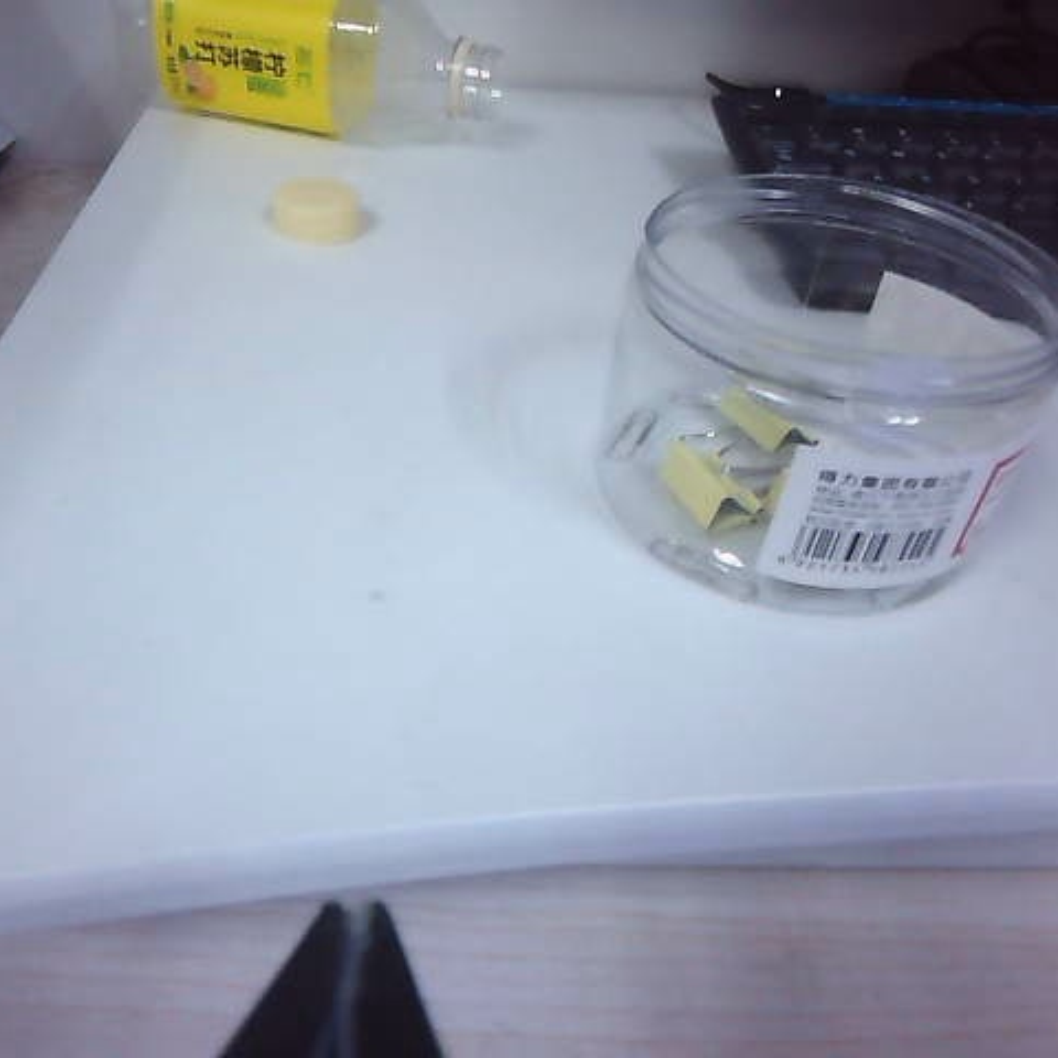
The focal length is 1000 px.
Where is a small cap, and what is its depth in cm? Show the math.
Position in the image: (314, 210)
Endpoints: (272, 211), (360, 211)
Size in the image = 360 − 272 = 88 px
Real size ≈ 3.3 cm
Depth = focal length × real size ÷ size in the image = 1000 × 3.3 ÷ 88 = 37.5 cm
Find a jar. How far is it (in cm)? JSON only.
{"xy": [847, 386], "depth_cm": 20.4}
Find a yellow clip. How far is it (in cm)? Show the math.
Position in the image: (719, 505)
Endpoints: (669, 454), (743, 524)
Size in the image = √((743 − 669)² + (524 − 454)²) = 102 px
Real size ≈ 2.4 cm
Depth = focal length × real size ÷ size in the image = 1000 × 2.4 ÷ 102 = 23.5 cm
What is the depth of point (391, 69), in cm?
43.4
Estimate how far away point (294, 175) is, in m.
0.425
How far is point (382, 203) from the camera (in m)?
0.408
